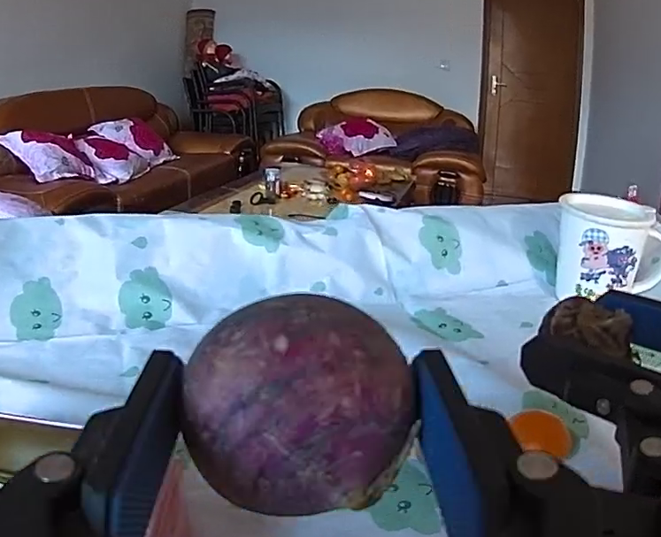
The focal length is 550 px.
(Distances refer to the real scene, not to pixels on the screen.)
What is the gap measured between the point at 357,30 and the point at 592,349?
448.4 centimetres

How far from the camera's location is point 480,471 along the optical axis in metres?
0.080

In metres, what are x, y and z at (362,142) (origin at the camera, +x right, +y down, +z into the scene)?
(0.215, -0.827, 3.514)

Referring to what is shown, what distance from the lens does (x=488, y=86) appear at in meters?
4.106

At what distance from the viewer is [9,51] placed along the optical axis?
2482 millimetres

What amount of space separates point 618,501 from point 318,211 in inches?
75.59

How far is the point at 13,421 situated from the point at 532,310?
41.8cm

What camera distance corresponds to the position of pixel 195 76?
4055mm

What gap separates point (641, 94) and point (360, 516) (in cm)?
345.0

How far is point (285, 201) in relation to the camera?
6.776ft

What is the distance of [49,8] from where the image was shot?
2725 millimetres

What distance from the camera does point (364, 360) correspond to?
10.3cm

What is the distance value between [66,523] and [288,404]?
0.143 ft

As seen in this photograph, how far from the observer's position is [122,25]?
11.337ft

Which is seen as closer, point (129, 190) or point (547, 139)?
point (129, 190)

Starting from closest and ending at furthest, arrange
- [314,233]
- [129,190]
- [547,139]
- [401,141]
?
[314,233], [129,190], [401,141], [547,139]

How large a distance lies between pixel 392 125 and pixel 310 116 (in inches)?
25.36

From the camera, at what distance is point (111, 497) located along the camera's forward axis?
0.233ft

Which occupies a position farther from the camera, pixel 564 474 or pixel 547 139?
pixel 547 139

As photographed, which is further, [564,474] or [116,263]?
[116,263]

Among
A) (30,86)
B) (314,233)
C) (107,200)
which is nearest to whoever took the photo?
(314,233)

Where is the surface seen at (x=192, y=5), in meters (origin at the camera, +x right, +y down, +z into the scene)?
(-1.236, -2.372, 4.380)

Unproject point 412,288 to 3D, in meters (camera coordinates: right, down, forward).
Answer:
(0.075, 0.019, 0.493)
